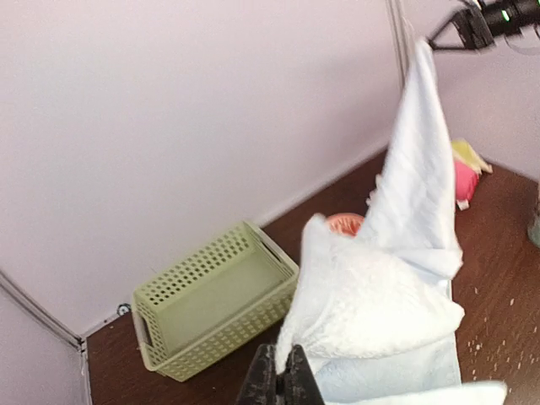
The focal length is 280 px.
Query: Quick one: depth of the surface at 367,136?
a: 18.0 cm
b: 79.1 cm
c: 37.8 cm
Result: b
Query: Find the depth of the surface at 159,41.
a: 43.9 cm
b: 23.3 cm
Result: a
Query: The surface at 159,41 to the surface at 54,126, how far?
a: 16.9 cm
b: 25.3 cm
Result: b
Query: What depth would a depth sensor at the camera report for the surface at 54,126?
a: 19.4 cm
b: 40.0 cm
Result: b
